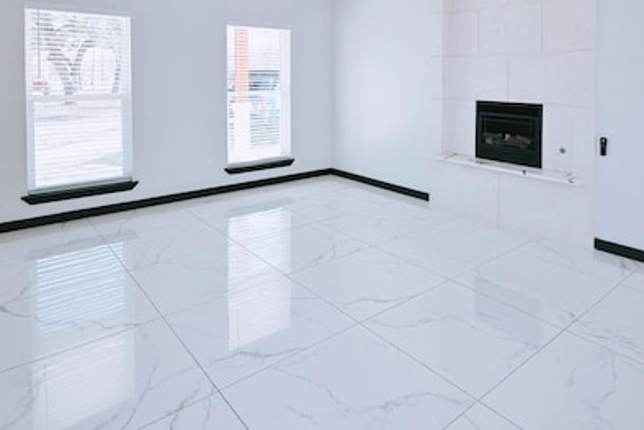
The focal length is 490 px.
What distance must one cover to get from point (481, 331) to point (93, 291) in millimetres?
2611

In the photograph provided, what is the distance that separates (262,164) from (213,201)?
935 millimetres

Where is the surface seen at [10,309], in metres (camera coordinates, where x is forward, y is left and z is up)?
(3.44, 1.93, -0.58)

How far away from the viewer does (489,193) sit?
16.2 feet

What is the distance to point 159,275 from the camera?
12.7 feet

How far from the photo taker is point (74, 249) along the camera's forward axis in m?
4.57

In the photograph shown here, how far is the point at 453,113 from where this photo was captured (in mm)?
5403

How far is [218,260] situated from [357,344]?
1.74 metres

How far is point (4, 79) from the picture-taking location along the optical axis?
4843mm

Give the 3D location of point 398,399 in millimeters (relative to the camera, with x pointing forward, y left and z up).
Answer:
(2317, -361, -846)

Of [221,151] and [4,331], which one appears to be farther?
[221,151]

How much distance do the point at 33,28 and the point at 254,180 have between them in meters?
2.85

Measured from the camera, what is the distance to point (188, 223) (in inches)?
205

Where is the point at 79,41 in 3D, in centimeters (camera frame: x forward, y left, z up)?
(517, 240, 175)

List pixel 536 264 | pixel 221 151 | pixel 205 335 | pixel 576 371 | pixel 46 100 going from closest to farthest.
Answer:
pixel 576 371 < pixel 205 335 < pixel 536 264 < pixel 46 100 < pixel 221 151

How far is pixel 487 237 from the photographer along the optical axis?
453 cm

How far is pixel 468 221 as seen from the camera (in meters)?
5.03

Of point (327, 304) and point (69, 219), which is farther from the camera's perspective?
point (69, 219)

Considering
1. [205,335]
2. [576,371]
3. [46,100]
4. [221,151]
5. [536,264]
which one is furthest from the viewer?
[221,151]

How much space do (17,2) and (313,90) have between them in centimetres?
343

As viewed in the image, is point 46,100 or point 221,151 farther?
point 221,151

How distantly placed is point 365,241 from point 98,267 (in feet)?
7.06

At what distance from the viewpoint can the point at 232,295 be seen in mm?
3510
